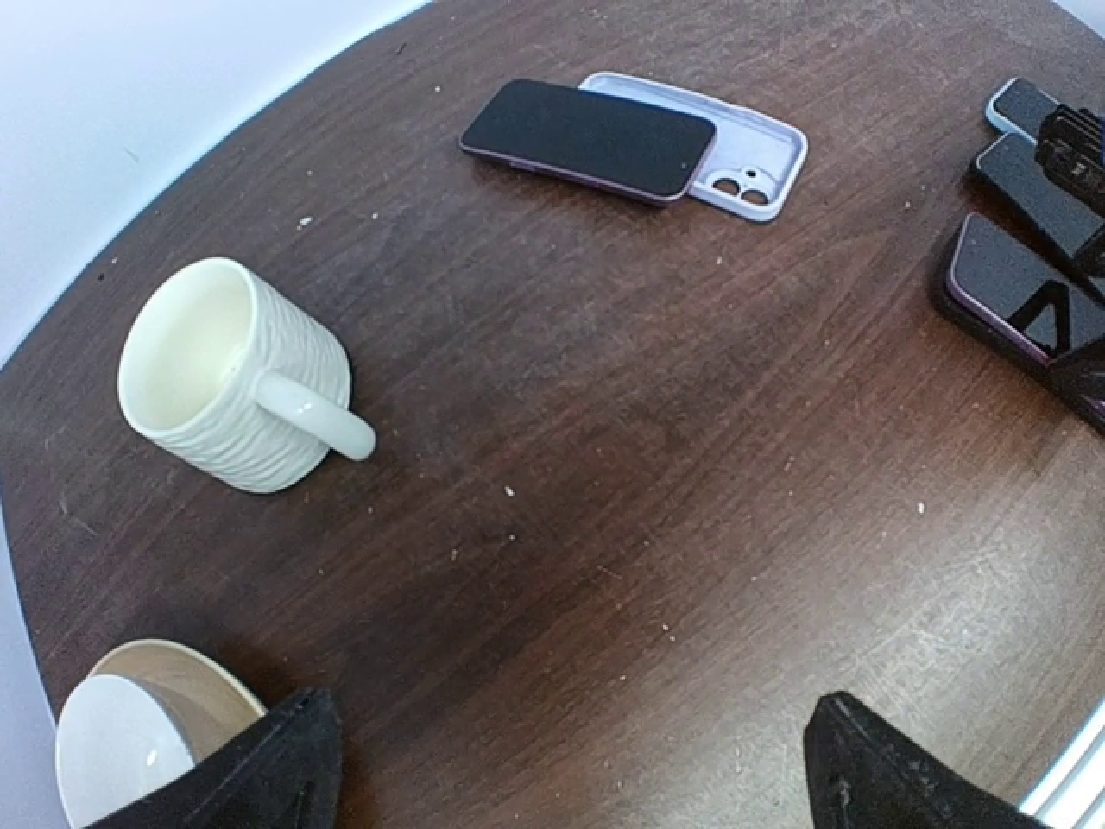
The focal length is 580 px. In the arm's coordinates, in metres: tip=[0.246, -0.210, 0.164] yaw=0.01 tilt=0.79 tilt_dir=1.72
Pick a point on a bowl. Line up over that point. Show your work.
Bowl: at (132, 743)
Spot straight below the gripper: (622, 678)
Offset right in the image: about -0.218 m
Offset up in the image: about -0.053 m
Image right, in the arm's axes = (cos(yaw), sin(yaw)) = (cos(0.01), sin(0.01)) = (1.000, 0.010)
Image up, in the arm's axes = (-sin(yaw), cos(yaw)) = (-0.010, 1.000)
Move = offset right * image right + offset up * image up = -0.218 * (1.000, 0.010) + (-0.053) * (-0.010, 1.000) = (-0.217, -0.055) m
New position = tip + move = (0.246, -0.210) + (-0.217, -0.055) = (0.029, -0.265) m
Distance to move = sqrt((-0.217)^2 + (-0.055)^2) = 0.224 m
Already lined up (within 0.02 m)? 0.224 >= 0.02, so no
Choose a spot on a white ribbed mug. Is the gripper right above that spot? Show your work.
White ribbed mug: at (233, 373)
Spot straight below the gripper: (622, 678)
Offset right in the image: about -0.151 m
Offset up in the image: about 0.113 m
Image right, in the arm's axes = (cos(yaw), sin(yaw)) = (cos(0.01), sin(0.01)) = (1.000, 0.010)
Image up, in the arm's axes = (-sin(yaw), cos(yaw)) = (-0.010, 1.000)
Move = offset right * image right + offset up * image up = -0.151 * (1.000, 0.010) + 0.113 * (-0.010, 1.000) = (-0.152, 0.111) m
New position = tip + move = (0.246, -0.210) + (-0.152, 0.111) = (0.094, -0.099) m
Distance to move = sqrt((-0.152)^2 + 0.111^2) = 0.188 m
Lined up (within 0.02 m)? 0.188 >= 0.02, so no
